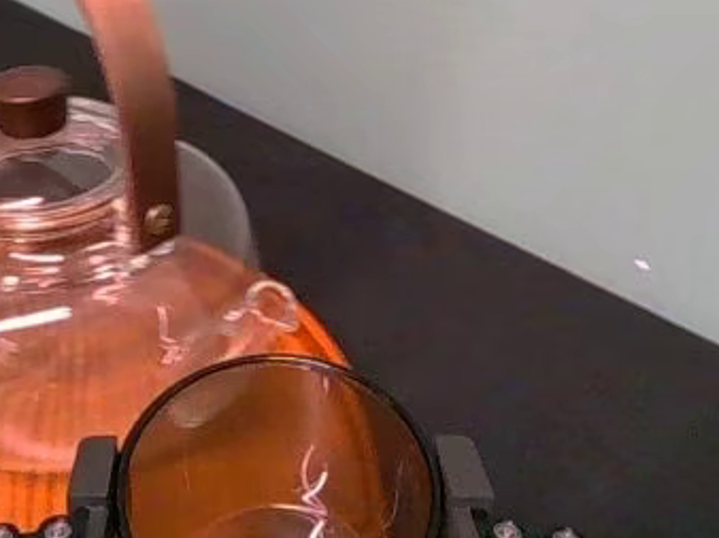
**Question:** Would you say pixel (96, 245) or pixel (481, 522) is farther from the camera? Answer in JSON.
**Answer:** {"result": "pixel (96, 245)"}

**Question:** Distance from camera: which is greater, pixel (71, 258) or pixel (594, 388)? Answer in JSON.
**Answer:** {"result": "pixel (594, 388)"}

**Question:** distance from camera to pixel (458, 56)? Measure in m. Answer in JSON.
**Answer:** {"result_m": 0.413}

